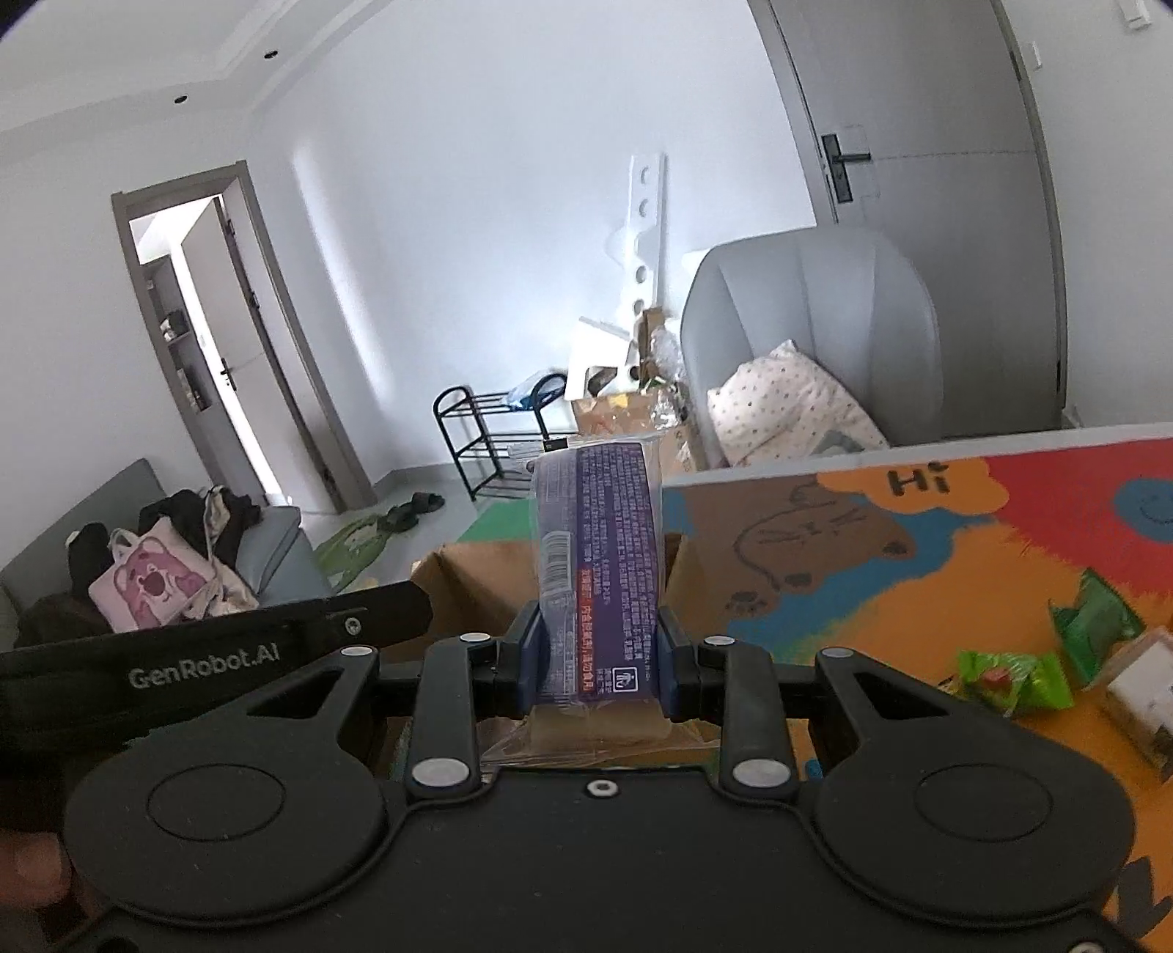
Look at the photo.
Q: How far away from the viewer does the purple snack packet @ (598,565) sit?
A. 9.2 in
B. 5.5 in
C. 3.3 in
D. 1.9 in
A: B
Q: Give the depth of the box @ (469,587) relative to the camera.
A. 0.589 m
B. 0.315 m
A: B
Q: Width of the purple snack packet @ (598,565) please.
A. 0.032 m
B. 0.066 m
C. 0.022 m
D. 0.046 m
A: A
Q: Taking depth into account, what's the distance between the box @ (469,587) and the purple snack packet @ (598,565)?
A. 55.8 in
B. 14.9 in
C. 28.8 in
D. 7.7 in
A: D
